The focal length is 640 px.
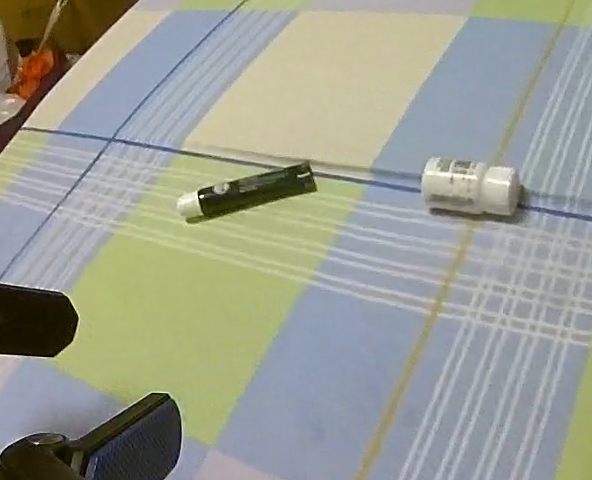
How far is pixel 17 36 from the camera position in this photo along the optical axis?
1.241 m

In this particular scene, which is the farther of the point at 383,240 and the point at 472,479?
the point at 383,240

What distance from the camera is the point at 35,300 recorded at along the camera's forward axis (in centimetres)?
17.1

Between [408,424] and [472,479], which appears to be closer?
[472,479]

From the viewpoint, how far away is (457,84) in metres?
0.409

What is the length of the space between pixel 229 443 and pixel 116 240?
17.5 centimetres

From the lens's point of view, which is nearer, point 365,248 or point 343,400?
point 343,400

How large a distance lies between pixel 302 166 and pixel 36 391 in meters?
0.207

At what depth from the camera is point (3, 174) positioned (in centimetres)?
51.4

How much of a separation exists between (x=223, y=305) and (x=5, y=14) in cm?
115.2

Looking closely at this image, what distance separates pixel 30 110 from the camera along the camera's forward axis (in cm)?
107.7

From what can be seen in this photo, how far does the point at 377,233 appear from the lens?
34.9 centimetres

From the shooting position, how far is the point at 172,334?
345 millimetres

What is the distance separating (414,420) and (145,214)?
23.0cm

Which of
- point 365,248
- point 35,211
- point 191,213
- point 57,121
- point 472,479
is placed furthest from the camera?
point 57,121

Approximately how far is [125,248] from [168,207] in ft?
0.127

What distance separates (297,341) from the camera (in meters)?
0.317

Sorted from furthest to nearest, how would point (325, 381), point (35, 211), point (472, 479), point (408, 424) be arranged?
point (35, 211) > point (325, 381) > point (408, 424) > point (472, 479)

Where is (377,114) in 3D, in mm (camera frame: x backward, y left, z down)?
(-412, -52, -81)

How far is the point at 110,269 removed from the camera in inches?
15.55

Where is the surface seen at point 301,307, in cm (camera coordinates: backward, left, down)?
(-33.1, -0.2, 3.4)

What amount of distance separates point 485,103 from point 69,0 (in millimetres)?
1043

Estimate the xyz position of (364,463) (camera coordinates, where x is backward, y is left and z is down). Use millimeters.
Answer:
(-264, -27, 95)
